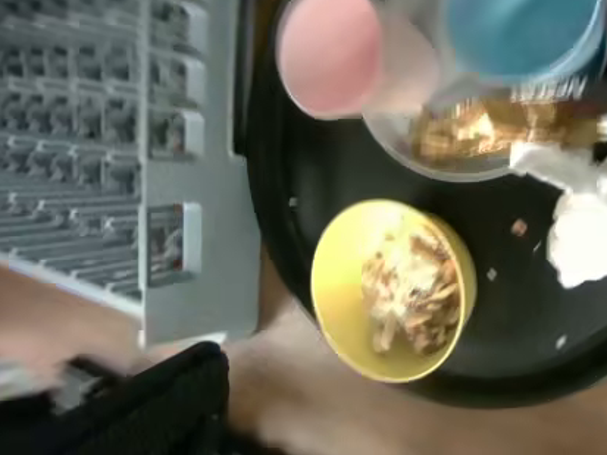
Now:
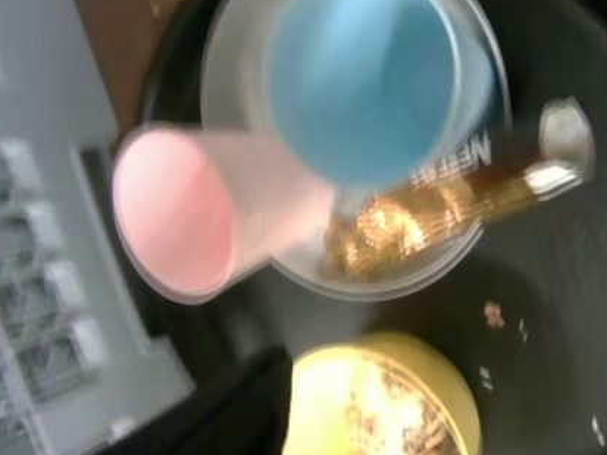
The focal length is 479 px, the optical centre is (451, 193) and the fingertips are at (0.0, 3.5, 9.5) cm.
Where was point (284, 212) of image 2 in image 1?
[403, 82]
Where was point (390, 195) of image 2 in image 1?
[484, 102]
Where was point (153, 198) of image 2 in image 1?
[321, 32]
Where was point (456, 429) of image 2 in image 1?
[463, 295]
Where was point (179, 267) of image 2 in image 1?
[308, 91]
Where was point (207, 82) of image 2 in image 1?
out of view
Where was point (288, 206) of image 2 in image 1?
[408, 80]
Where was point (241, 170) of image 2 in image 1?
[395, 38]
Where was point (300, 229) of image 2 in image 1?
[397, 105]
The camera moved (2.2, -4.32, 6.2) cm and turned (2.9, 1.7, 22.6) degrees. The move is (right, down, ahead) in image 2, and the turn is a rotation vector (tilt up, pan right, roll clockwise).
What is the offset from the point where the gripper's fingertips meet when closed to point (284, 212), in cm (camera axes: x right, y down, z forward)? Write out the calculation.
Match in image 1: (403, 82)
Lens distortion: small
Without the rotation = (403, 82) rotated by (-2.9, -1.7, -22.6) degrees = (355, 136)
Shift in y = 136 - 212 = -76 px
Pixels from centre = 136 - 193 = -57 px
Depth = (focal length * move down - pixels from centre * move ahead) / shift = (479 * (-4.32) - (-57) * 6.2) / (-76) = (-2069.28 - (-353.4)) / (-76) = -1715.88 / (-76) = 22.6 cm
Right of the camera = (x - centre x) * depth / focal length = (284 - 451) * 22.6 / 479 = -7.9 cm
Down from the camera = (y - centre y) * depth / focal length = (212 - 193) * 22.6 / 479 = 0.9 cm
Offset = (right, down, depth) - fingertips = (-7.9, 0.9, 22.6) - (0.0, 3.5, 9.5) = (-7.9, -2.6, 13.1) cm
Between the fingers? no
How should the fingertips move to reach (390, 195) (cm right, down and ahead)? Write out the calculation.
Match in image 1: (484, 102)
Lens distortion: small
Without the rotation = (484, 102) rotated by (-2.9, -1.7, -22.6) degrees = (437, 123)
Shift in y = 123 - 195 = -72 px
Pixels from centre = 123 - 193 = -70 px
Depth = (focal length * move down - pixels from centre * move ahead) / shift = (479 * (-4.32) - (-70) * 6.2) / (-72) = (-2069.28 - (-434)) / (-72) = -1635.28 / (-72) = 22.7 cm
Right of the camera = (x - centre x) * depth / focal length = (390 - 451) * 22.7 / 479 = -2.9 cm
Down from the camera = (y - centre y) * depth / focal length = (195 - 193) * 22.7 / 479 = 0.1 cm
Offset = (right, down, depth) - fingertips = (-2.9, 0.1, 22.7) - (0.0, 3.5, 9.5) = (-2.9, -3.4, 13.2) cm
Between the fingers? no
